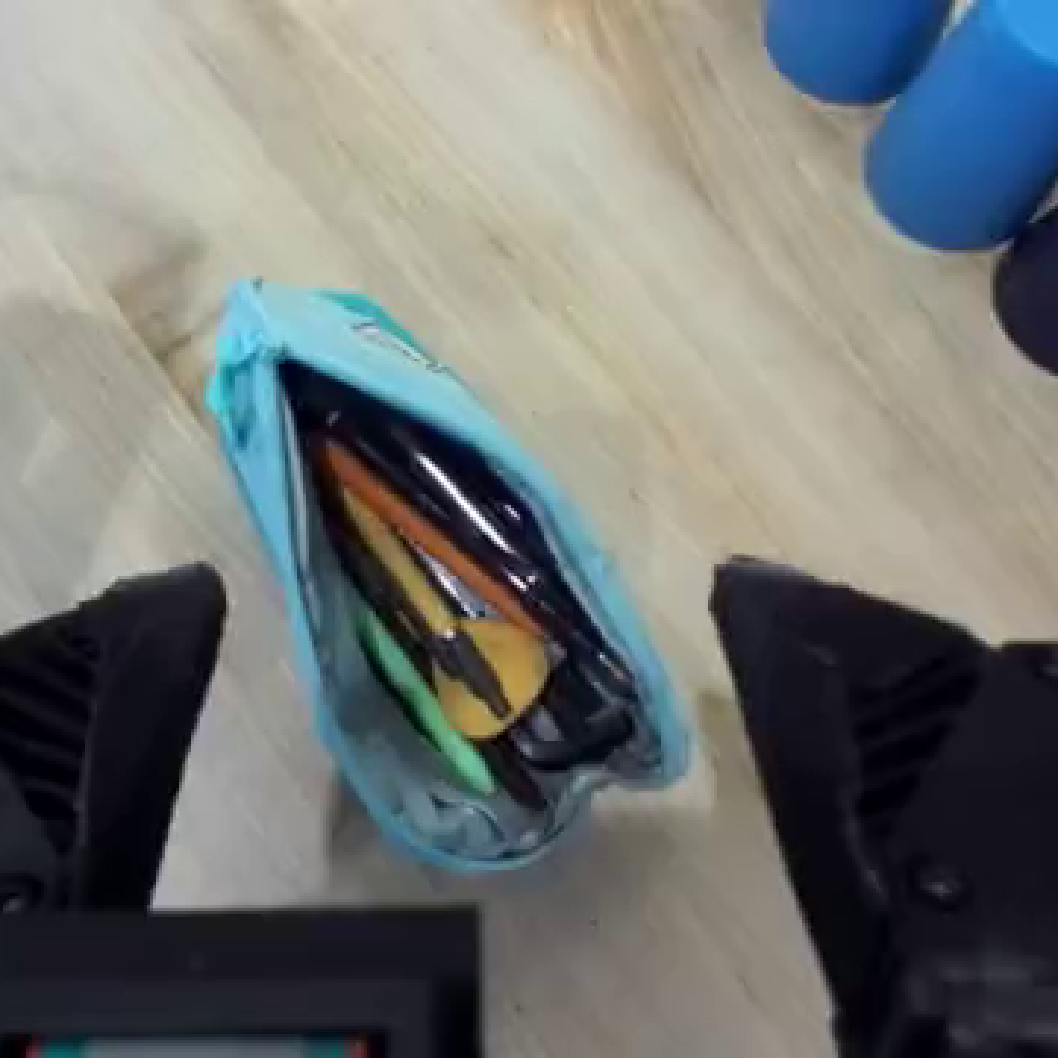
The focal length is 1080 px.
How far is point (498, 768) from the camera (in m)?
0.378
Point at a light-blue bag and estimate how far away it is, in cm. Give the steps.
Pixel: (315, 327)
Edges: (263, 283), (563, 829)
Size in pixels = √((563 - 263)² + (829 - 283)²) = 623 px
Actual size ≈ 21.7 cm
Distance = focal length · actual size / size in pixels = 1080 · 21.7 / 623 = 37.6 cm
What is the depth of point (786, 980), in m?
0.380
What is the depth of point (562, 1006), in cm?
38.2
